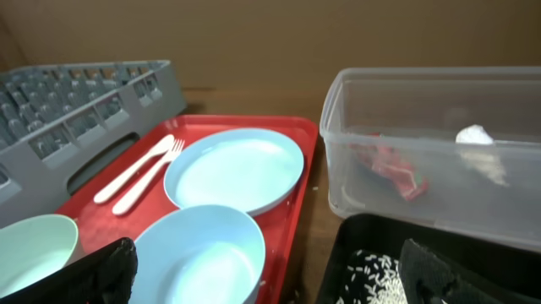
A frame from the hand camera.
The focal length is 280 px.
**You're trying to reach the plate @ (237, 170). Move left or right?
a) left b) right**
a) left

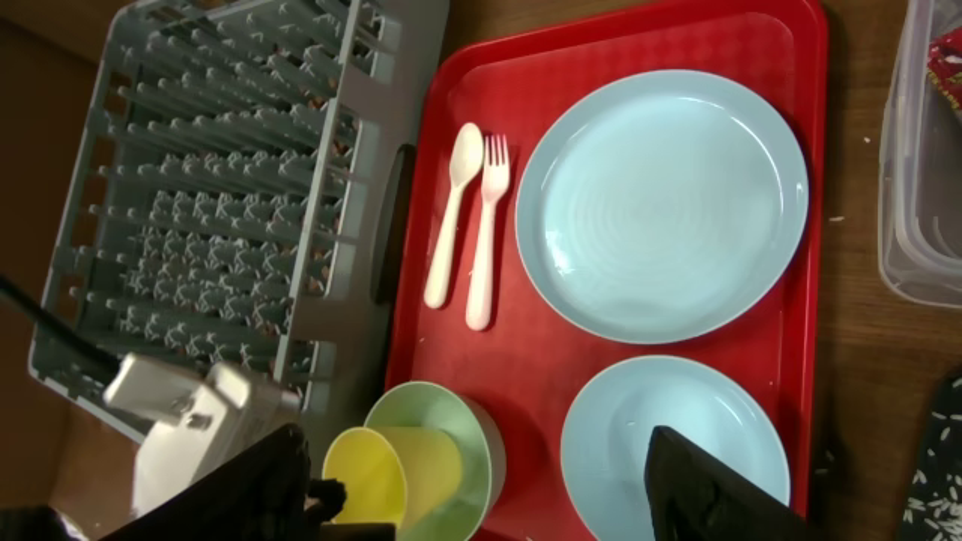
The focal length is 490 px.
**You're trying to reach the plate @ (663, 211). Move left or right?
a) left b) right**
b) right

